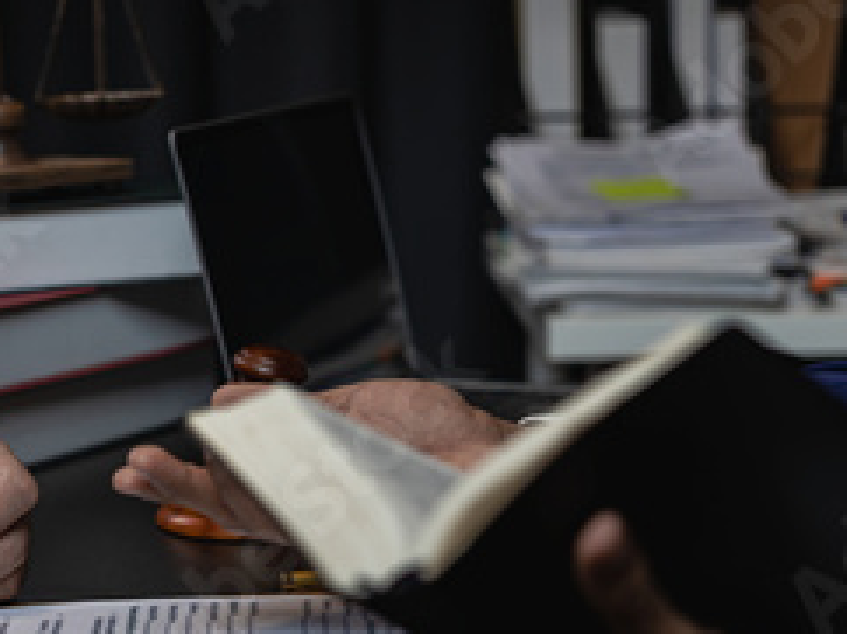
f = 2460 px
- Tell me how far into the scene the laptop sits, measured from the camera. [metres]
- 1.377 meters
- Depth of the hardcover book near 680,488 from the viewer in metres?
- 0.773 meters
